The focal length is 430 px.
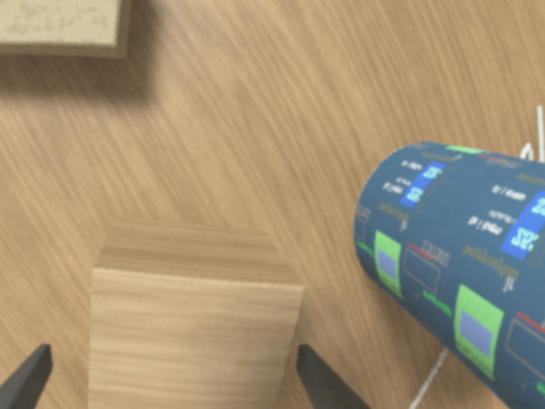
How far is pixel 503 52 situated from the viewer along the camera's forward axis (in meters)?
0.179

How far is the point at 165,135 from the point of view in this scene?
151 millimetres

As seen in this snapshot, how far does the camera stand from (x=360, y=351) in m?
0.193

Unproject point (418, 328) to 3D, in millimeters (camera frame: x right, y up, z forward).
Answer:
(74, -60, 199)

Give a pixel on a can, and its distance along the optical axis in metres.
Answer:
(541, 282), 0.079 metres

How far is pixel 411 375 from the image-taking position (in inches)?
8.09

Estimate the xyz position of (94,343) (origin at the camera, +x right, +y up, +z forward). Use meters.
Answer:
(-0.046, -0.038, 0.104)

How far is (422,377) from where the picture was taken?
208 mm

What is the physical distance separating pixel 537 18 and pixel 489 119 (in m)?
0.066

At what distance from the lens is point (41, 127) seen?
0.139 metres

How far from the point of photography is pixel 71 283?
15.4 centimetres

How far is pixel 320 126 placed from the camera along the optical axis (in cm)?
16.4
